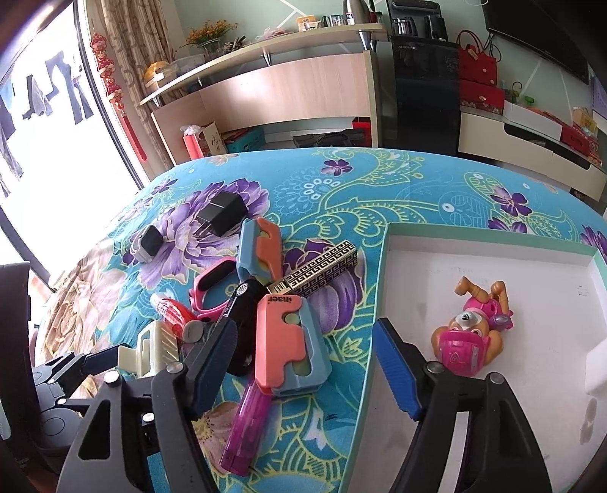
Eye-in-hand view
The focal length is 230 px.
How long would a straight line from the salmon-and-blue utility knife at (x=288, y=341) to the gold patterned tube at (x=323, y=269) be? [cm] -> 6.5 cm
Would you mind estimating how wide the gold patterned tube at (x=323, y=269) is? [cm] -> 2.3 cm
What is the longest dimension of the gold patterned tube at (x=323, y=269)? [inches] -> 2.7 in
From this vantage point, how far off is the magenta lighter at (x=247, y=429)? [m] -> 0.115 m
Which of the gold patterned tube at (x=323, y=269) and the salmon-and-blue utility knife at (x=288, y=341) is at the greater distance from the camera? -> the gold patterned tube
